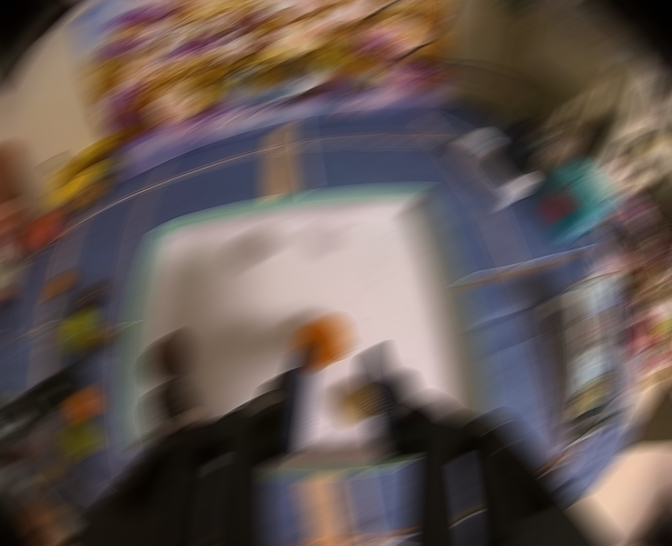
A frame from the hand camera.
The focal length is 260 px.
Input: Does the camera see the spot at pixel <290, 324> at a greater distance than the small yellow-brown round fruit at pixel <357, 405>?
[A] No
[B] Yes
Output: [B] Yes
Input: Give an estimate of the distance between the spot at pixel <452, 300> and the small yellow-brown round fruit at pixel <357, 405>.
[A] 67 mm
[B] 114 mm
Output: [B] 114 mm
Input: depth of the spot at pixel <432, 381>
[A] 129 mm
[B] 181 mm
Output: [B] 181 mm
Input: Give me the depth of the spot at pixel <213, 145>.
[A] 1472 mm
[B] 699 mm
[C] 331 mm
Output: [C] 331 mm
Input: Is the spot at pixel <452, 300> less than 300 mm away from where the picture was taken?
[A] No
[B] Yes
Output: [B] Yes
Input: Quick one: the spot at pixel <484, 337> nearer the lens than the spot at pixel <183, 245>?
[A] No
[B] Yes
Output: [B] Yes
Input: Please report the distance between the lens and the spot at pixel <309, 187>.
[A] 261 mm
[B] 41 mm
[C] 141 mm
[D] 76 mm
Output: [A] 261 mm
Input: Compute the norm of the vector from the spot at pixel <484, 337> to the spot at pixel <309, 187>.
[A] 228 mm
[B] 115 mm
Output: [A] 228 mm
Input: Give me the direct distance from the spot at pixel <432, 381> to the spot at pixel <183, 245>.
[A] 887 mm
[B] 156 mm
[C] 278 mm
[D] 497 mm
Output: [C] 278 mm
